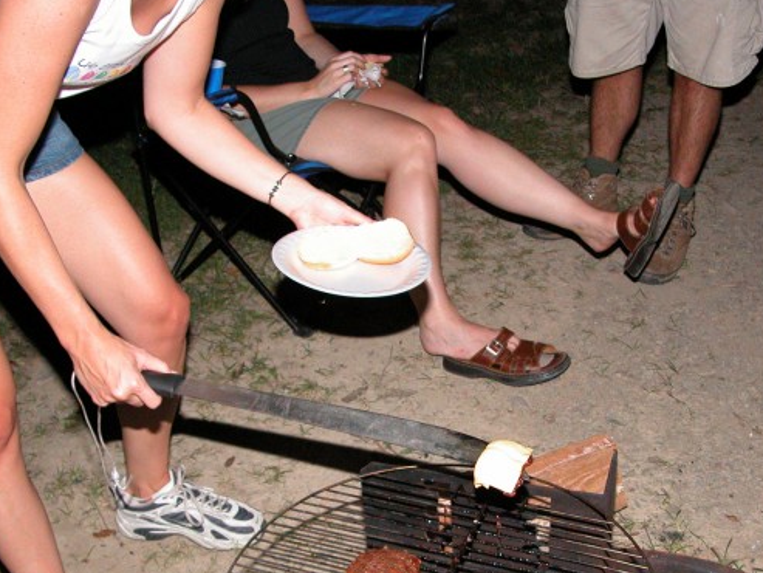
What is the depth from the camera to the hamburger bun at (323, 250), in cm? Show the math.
Edge pixels: (296, 248), (357, 248)
Real size parallel to the image plane ≈ 16.0 cm
Size in pixels = 357 - 296 = 61 px
Focal length ≈ 940 px
Distance = focal length × real size / size in pixels = 940 × 16.0 / 61 = 246.6 cm
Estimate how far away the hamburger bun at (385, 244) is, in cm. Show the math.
Edge pixels: (357, 241), (415, 241)
Real size parallel to the image plane ≈ 15.3 cm
Size in pixels = 415 - 357 = 58 px
Distance = focal length × real size / size in pixels = 940 × 15.3 / 58 = 248.0 cm
